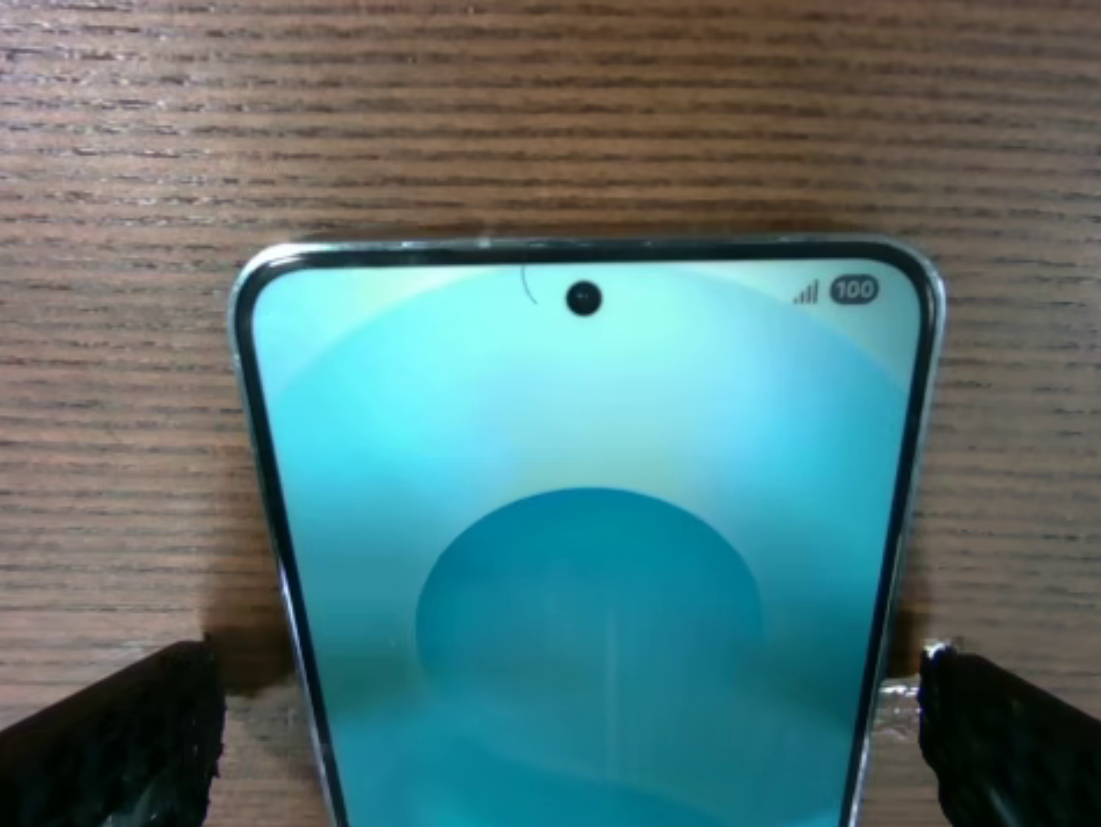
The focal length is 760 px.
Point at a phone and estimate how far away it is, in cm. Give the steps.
Position in the image: (588, 428)
Endpoints: (272, 535), (900, 535)
Span in pixels = 900 - 272 = 628 px
Real span ≈ 7.0 cm
Distance from the camera = focal length × real span / span in pixels = 760 × 7.0 / 628 = 8.5 cm
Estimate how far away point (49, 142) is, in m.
0.07
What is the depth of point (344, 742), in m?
0.10
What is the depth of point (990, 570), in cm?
9.8
